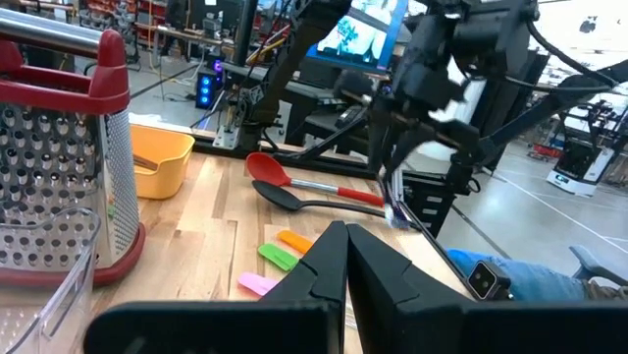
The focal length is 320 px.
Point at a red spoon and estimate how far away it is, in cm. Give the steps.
Pixel: (265, 168)
Opposite edges: (246, 162), (378, 206)
Size in pixels = sqrt((378 - 246)^2 + (206 - 162)^2) = 139 px
Real size ≈ 24.4 cm
Distance from the camera = focal length * real size / size in pixels = 320 * 24.4 / 139 = 56.2 cm
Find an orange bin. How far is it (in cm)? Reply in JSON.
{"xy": [162, 147], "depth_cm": 49.0}
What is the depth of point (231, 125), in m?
0.614
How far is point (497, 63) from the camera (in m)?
0.317
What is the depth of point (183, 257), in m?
0.350
